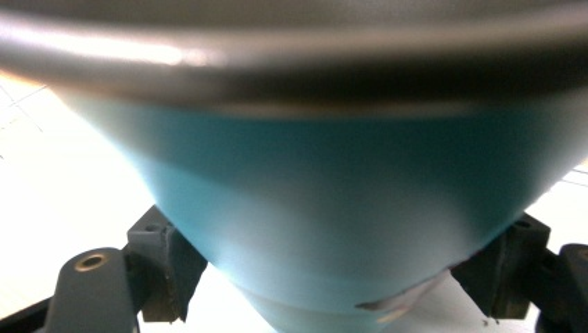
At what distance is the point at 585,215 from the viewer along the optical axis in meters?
0.156

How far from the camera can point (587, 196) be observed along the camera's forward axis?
16.5 cm

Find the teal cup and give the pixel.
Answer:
[333, 201]
